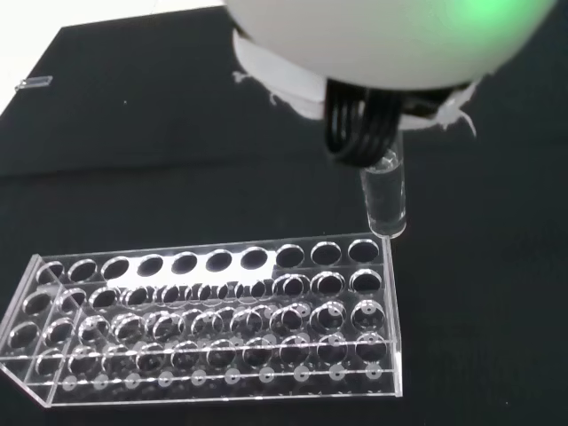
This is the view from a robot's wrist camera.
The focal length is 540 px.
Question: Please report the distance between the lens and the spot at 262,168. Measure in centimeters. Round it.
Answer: 52

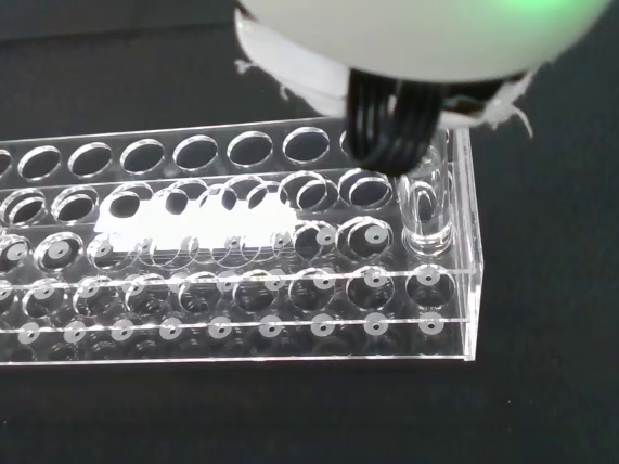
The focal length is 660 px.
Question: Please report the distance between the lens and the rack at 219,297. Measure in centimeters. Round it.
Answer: 31

